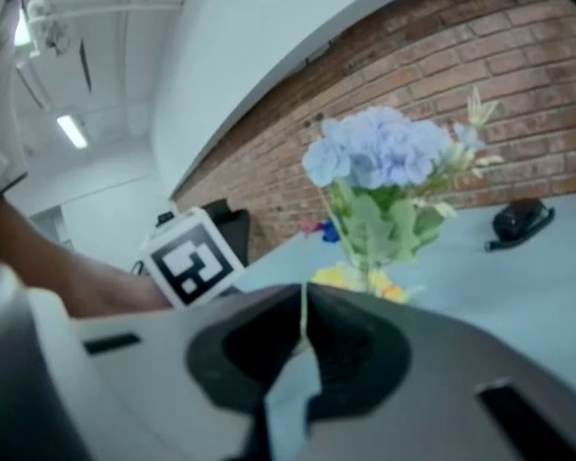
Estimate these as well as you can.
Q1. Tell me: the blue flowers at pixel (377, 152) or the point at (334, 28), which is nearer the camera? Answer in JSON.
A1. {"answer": "blue flowers at pixel (377, 152)"}

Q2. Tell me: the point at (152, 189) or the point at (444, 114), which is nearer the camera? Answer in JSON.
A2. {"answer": "point at (444, 114)"}

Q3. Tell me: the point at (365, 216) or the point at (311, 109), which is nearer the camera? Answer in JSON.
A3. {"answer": "point at (365, 216)"}

